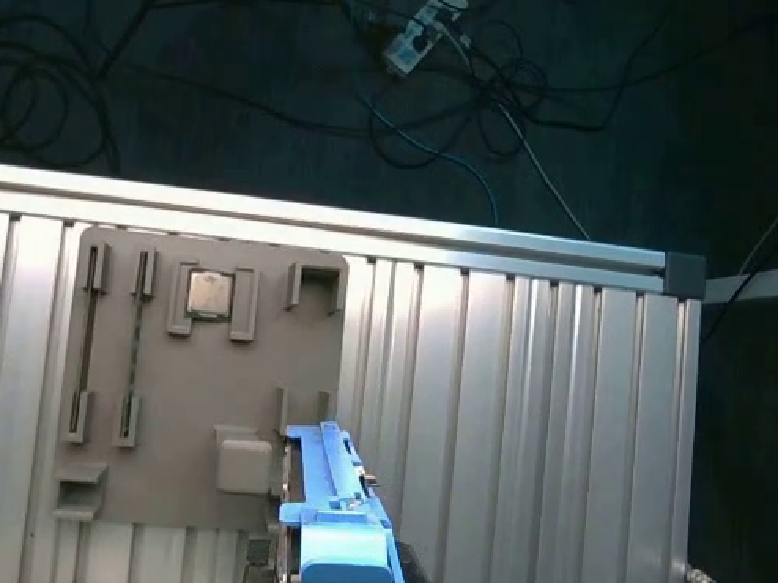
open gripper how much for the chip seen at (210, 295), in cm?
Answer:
3 centimeters
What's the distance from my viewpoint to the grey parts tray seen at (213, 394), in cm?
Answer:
47 centimeters
